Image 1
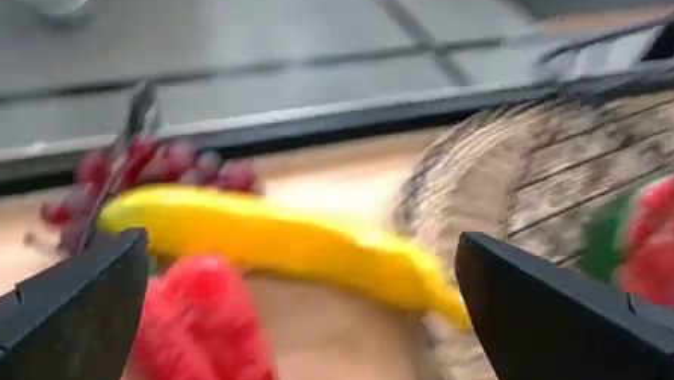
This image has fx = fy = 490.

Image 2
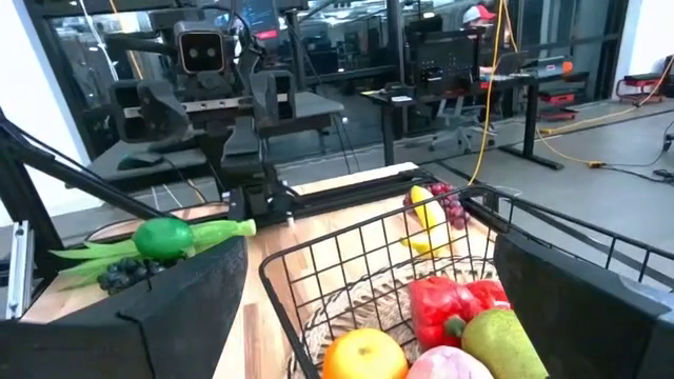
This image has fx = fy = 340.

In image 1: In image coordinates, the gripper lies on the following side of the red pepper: right.
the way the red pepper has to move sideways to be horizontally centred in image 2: left.
